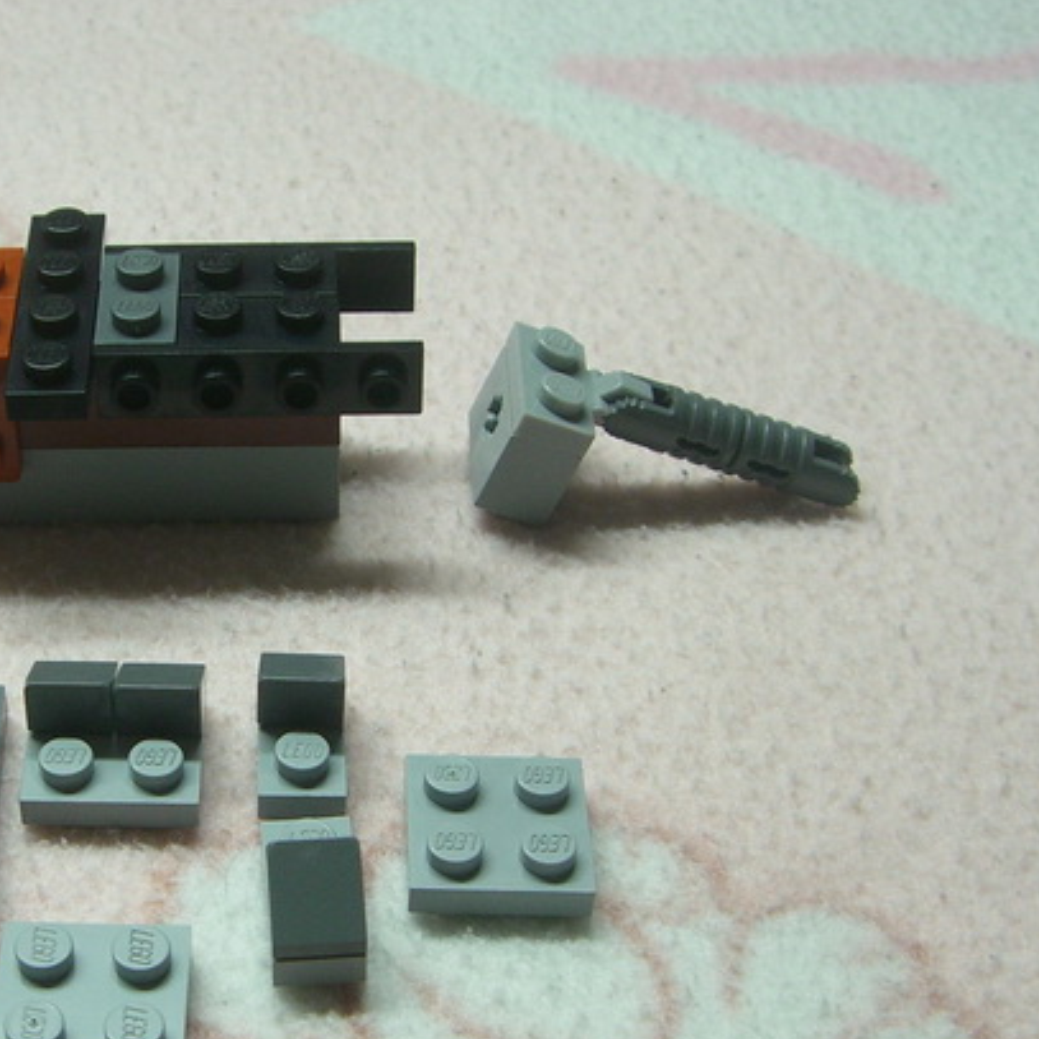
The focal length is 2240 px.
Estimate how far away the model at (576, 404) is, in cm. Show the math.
Edges: (493, 361), (852, 505)
Actual size ≈ 4.1 cm
Size in pixels = sqrt((852 - 493)^2 + (505 - 361)^2) = 387 px
Depth = focal length * actual size / size in pixels = 2240 * 4.1 / 387 = 23.7 cm
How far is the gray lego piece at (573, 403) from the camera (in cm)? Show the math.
Edges: (493, 361), (854, 504)
Actual size ≈ 4.1 cm
Size in pixels = sqrt((854 - 493)^2 + (504 - 361)^2) = 388 px
Depth = focal length * actual size / size in pixels = 2240 * 4.1 / 388 = 23.7 cm
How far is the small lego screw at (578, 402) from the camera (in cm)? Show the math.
Edges: (493, 363), (852, 506)
Actual size ≈ 4.1 cm
Size in pixels = sqrt((852 - 493)^2 + (506 - 363)^2) = 386 px
Depth = focal length * actual size / size in pixels = 2240 * 4.1 / 386 = 23.8 cm
